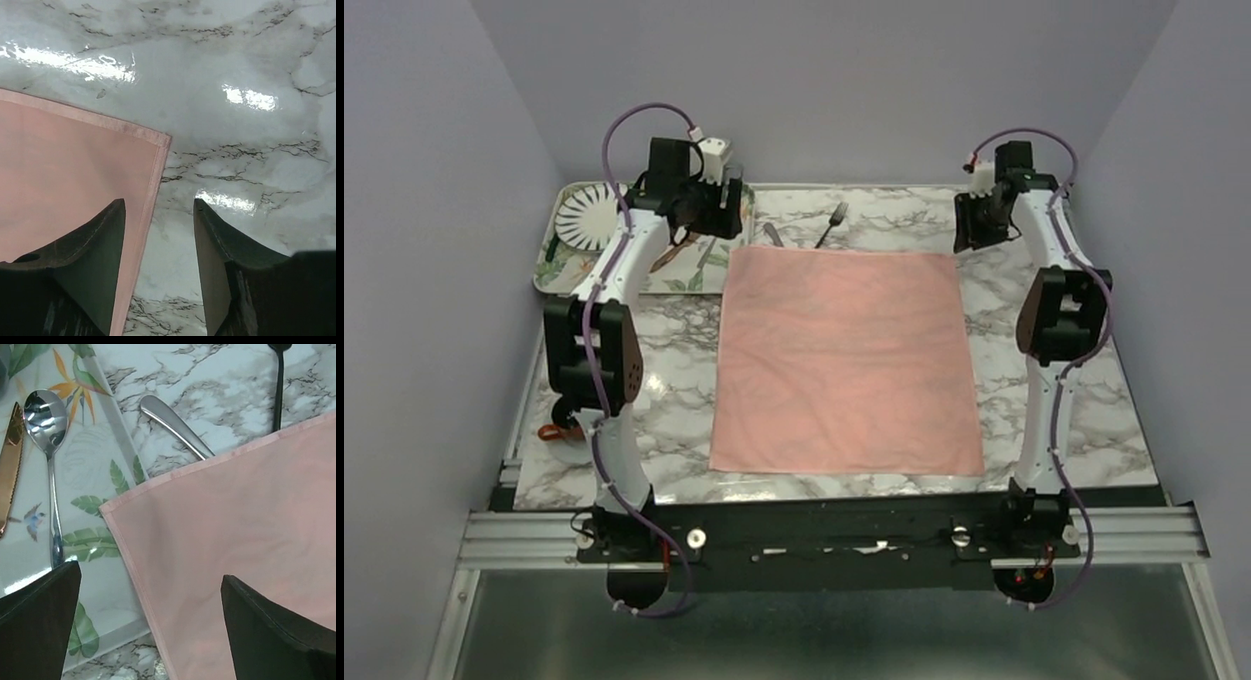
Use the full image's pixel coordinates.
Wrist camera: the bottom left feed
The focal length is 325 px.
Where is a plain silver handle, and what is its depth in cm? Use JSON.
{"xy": [172, 425], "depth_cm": 30.3}
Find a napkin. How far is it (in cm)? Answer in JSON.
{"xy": [290, 504], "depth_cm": 31.7}
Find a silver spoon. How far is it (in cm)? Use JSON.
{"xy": [48, 431], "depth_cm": 26.8}
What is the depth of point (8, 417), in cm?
28.3
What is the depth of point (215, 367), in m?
0.310
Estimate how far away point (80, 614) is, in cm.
29.1
